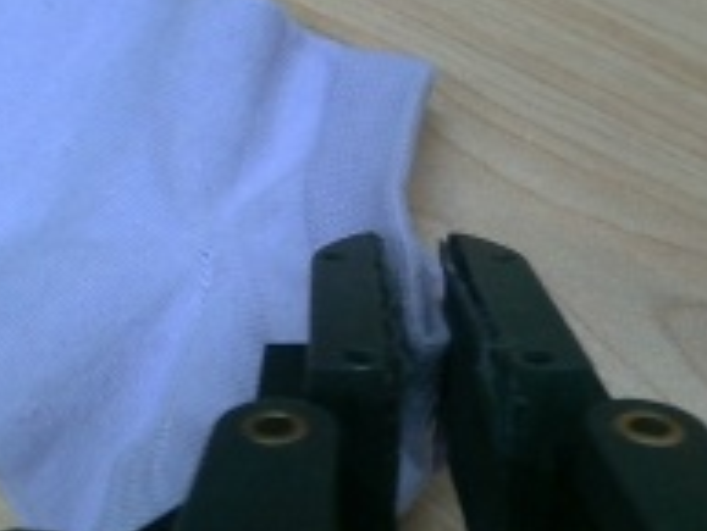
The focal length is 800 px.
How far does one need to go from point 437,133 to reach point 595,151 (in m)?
0.03

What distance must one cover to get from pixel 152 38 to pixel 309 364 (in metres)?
0.09

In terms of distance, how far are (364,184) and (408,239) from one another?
1.1 centimetres

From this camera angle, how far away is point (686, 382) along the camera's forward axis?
121 millimetres

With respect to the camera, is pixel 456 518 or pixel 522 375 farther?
pixel 456 518

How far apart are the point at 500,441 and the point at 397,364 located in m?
0.01

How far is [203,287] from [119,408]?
0.063 feet

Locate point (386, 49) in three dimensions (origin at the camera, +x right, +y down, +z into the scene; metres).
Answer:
(0.006, -0.041, 0.149)

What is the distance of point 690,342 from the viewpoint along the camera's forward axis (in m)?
0.12

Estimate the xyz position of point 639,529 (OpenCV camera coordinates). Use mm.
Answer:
(21, 19, 58)

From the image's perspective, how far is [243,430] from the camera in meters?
0.07

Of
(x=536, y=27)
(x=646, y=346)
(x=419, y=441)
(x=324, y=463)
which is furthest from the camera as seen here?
(x=536, y=27)

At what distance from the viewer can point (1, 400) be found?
0.10 metres

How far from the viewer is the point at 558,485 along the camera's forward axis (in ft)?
0.24

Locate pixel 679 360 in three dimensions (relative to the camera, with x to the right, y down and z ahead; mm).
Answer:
(50, 15, 123)

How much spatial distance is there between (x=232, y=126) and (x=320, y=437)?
0.07 metres

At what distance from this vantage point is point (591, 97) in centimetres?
14.1

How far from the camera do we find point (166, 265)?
11.2 centimetres

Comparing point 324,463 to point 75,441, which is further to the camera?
point 75,441

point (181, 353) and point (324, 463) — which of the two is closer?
point (324, 463)

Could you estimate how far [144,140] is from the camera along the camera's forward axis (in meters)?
0.13

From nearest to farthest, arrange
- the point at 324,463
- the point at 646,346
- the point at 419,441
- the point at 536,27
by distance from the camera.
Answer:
the point at 324,463, the point at 419,441, the point at 646,346, the point at 536,27

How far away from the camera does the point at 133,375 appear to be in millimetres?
104
